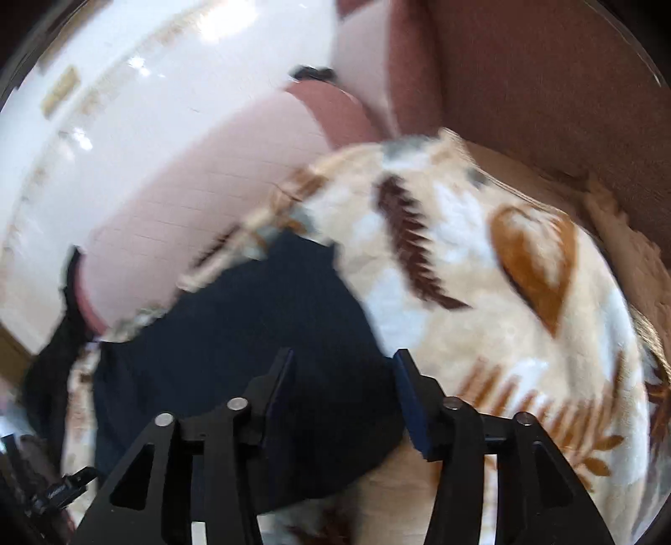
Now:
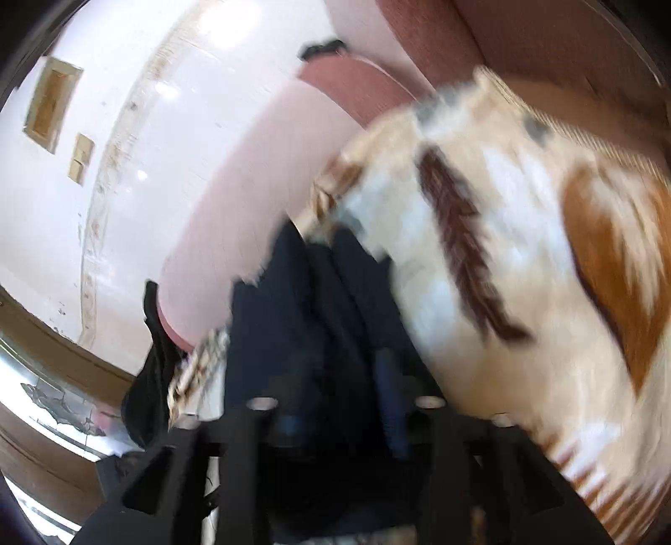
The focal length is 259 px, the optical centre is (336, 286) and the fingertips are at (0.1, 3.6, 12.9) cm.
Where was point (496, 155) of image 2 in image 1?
[444, 190]
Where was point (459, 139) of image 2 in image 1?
[416, 174]
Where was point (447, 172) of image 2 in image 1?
[402, 195]
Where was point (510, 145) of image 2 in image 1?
[455, 185]
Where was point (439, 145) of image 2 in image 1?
[399, 175]
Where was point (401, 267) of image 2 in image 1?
[352, 259]
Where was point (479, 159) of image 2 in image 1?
[431, 190]
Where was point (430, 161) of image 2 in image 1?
[389, 185]
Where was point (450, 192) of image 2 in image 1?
[403, 209]
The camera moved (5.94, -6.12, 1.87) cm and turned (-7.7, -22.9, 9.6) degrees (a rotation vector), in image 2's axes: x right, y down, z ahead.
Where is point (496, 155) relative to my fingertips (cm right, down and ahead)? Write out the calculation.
In image 1: (444, 190)
Lens distortion: too large to triangulate
Estimated depth: about 16.4 cm
Right of the camera: about 13.3 cm
Down from the camera: about -10.9 cm
From the fingertips = (right, down, depth) - fingertips = (13.3, -10.9, 16.4) - (0.1, 3.6, 12.9) = (13.2, -14.5, 3.5) cm
Would closing now pinch that exact spot? no
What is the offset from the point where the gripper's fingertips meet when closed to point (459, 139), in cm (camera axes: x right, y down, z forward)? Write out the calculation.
In image 1: (416, 174)
Lens distortion: too large to triangulate
Estimated depth: about 19.6 cm
Right of the camera: about 11.6 cm
Down from the camera: about -13.9 cm
From the fingertips = (right, down, depth) - fingertips = (11.6, -13.9, 19.6) - (0.1, 3.6, 12.9) = (11.5, -17.5, 6.7) cm
Would closing now pinch that exact spot? no
